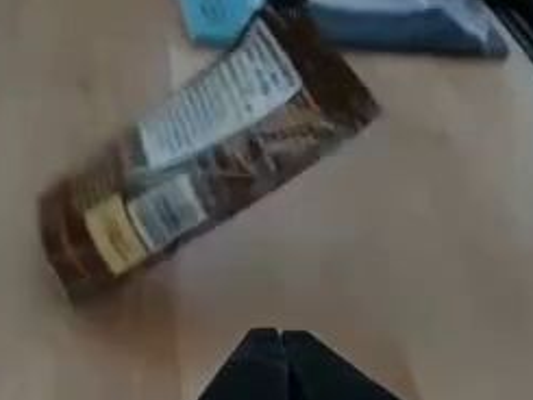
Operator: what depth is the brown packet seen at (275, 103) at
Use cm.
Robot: About 22.1 cm.
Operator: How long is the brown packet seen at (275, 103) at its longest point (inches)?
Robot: About 4.7 in.
